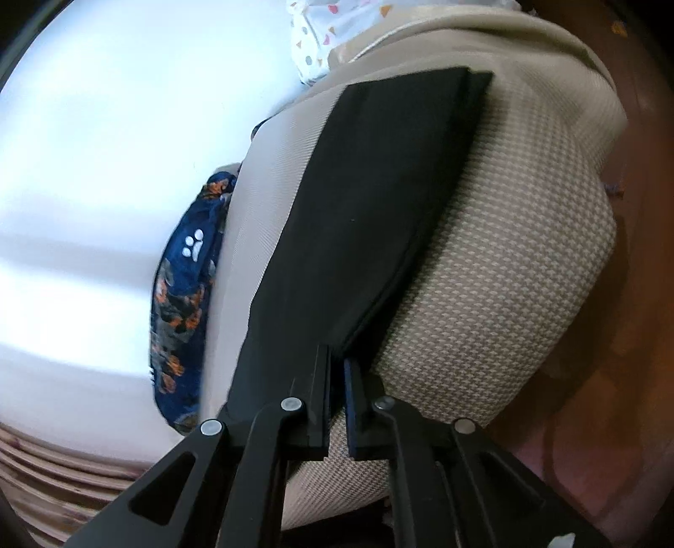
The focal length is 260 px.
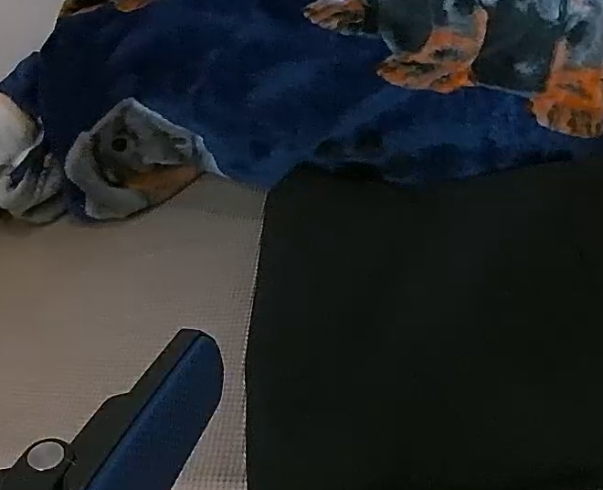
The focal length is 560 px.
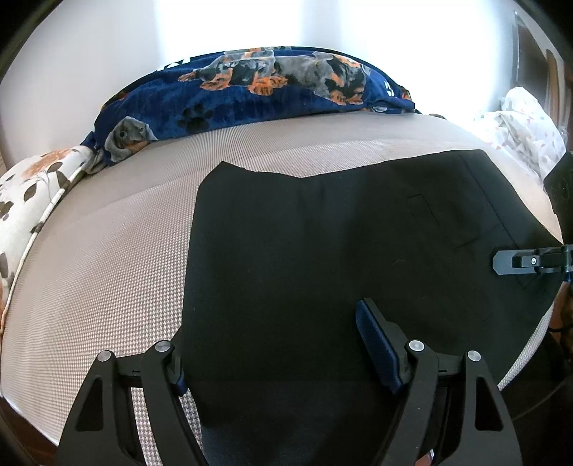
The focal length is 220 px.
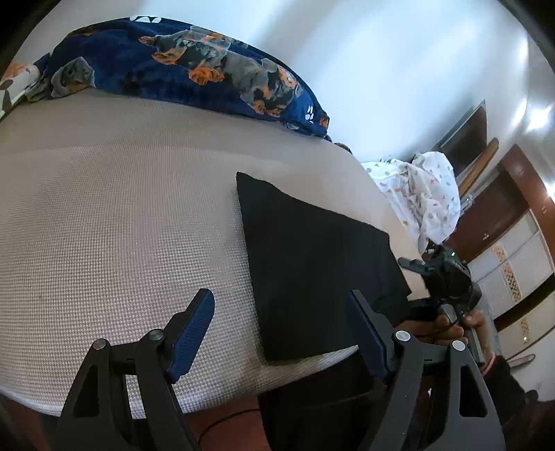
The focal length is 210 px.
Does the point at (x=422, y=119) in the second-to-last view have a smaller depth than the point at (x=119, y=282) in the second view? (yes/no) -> no
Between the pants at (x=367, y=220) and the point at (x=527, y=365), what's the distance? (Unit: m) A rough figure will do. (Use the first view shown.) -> 0.10
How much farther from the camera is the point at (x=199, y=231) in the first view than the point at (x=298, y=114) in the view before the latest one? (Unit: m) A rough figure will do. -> 0.15
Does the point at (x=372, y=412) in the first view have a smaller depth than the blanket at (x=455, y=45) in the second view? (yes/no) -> yes
